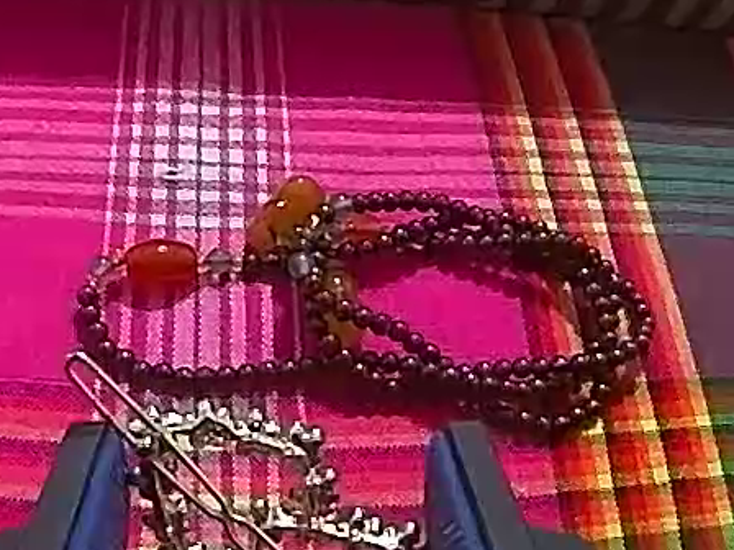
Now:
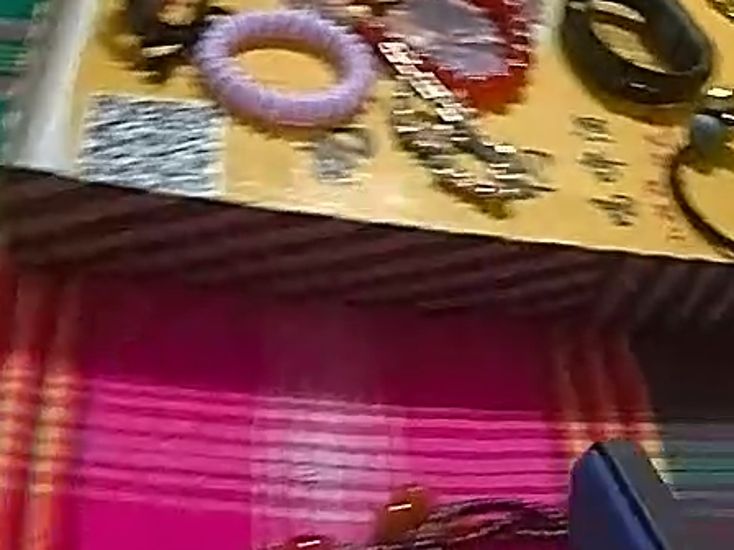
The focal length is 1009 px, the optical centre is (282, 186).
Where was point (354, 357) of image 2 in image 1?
[239, 43]
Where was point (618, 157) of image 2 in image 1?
out of view
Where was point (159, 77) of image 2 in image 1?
out of view
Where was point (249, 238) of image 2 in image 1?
out of view
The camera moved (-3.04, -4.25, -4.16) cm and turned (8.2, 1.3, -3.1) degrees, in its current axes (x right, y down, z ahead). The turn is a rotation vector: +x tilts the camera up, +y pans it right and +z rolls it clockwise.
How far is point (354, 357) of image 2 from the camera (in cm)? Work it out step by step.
Same point in image 1: (239, 43)
Lens distortion: small
With the camera's turn undone = (239, 43) rotated by (-8.2, -1.3, 3.1) degrees = (220, 185)
Shift in y = 185 - 357 = -172 px
Pixels from centre = 185 - 186 = -1 px
Depth = (focal length · move down - pixels from centre · move ahead) / shift = (1009 · (-4.25) - (-1) · (-4.16)) / (-172) = (-4288.25 - 4.16) / (-172) = -4292.41 / (-172) = 25.0 cm
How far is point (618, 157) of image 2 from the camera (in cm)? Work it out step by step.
Same point in image 1: out of view, so can't triangulate
Depth by eye ≈ 31.3 cm
